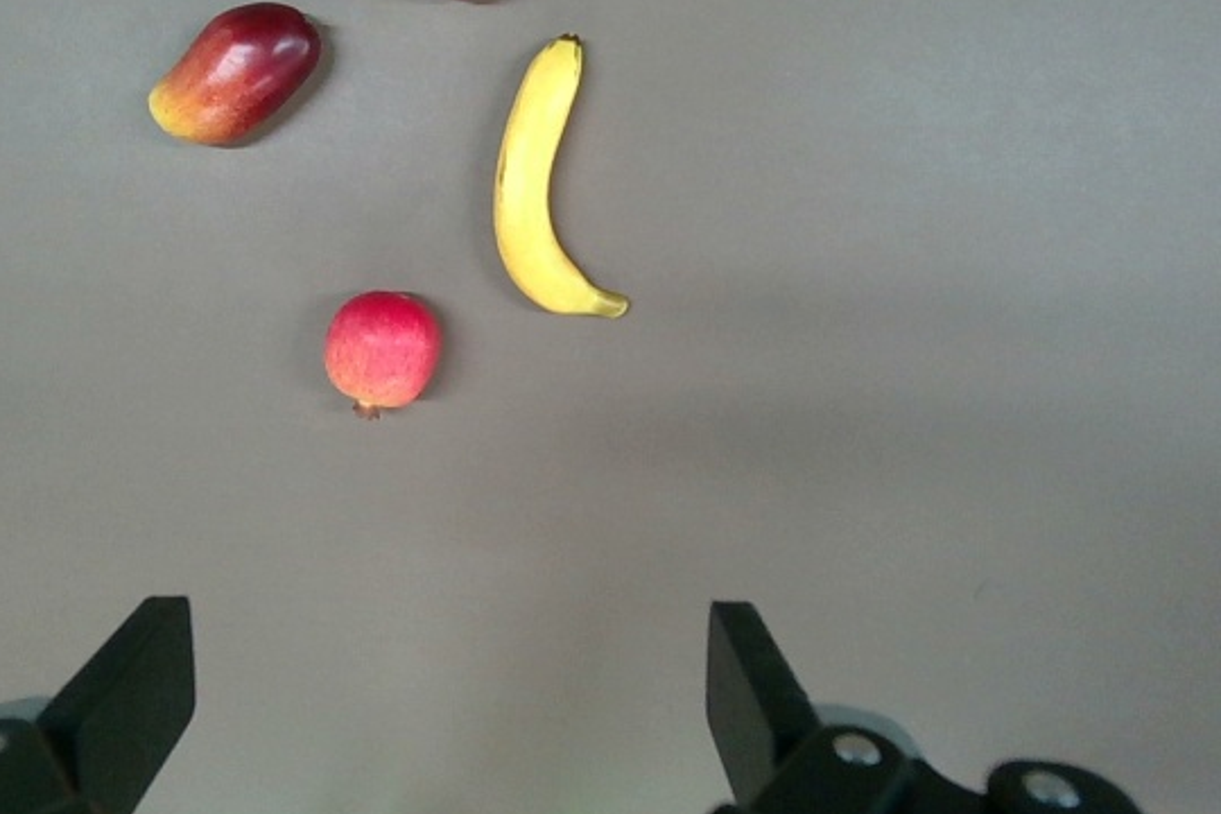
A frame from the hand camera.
To grab the yellow banana at pixel (539, 182) from the side while staying clear of the red-orange mango at pixel (234, 75), approach from its left or right side, camera's view?
[a] left
[b] right
[b]
From the camera's view, does putting your hand on the right side of the yellow banana at pixel (539, 182) and pushing move the yellow banana at pixel (539, 182) toward the red-orange mango at pixel (234, 75)?
[a] yes
[b] no
[a]
Relative to the red pomegranate at pixel (385, 351), is steering to the left a move toward or away from it?
[a] toward
[b] away from
[a]
Would a gripper entering from the left border of the photo reach the red pomegranate at pixel (385, 351) sooner than one entering from the right border?
[a] yes
[b] no
[a]
